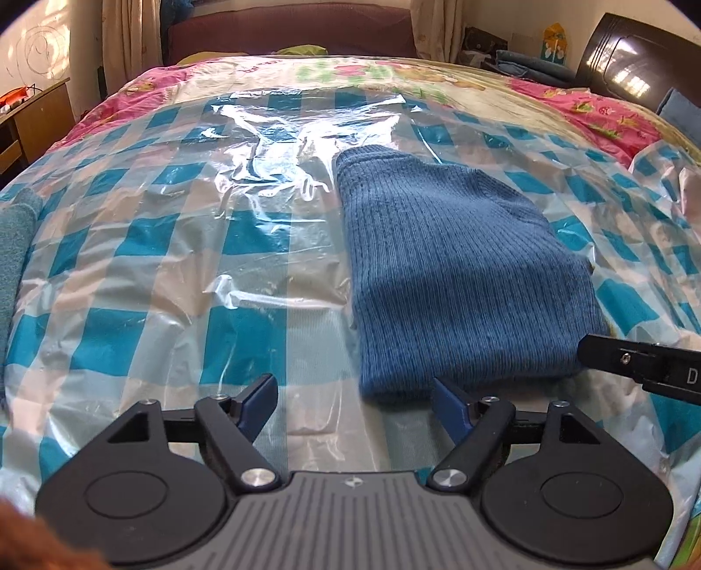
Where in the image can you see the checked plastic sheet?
(175, 246)

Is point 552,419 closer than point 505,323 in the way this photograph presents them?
Yes

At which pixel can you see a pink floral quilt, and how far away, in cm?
[592, 105], 63.7 cm

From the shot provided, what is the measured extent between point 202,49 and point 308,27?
694mm

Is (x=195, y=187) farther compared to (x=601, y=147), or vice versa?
(x=601, y=147)

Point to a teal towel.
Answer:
[18,246]

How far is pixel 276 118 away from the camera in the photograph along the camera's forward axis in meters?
0.427

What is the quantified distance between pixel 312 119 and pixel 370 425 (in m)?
0.437

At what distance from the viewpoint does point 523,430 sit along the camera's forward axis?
0.284 feet

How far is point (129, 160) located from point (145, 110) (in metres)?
0.369

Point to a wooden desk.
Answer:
(35,119)

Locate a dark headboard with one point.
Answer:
[635,66]

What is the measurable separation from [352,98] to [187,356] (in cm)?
49.1

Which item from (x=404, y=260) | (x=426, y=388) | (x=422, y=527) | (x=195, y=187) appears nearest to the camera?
(x=422, y=527)

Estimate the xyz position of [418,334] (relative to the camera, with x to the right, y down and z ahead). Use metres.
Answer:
(0.035, 0.016, 0.172)

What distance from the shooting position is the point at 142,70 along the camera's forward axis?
136.0 cm

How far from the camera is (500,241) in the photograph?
0.669ft

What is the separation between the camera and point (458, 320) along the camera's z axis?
0.570 ft

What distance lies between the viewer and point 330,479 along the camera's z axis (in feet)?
0.197

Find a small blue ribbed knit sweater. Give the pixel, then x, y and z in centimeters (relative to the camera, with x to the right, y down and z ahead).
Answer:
[460, 281], at (6.1, -1.3, 18.0)

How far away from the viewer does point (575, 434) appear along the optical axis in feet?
0.243

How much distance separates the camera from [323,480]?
6.0 cm

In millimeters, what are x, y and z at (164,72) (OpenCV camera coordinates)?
(-646, -794, 761)
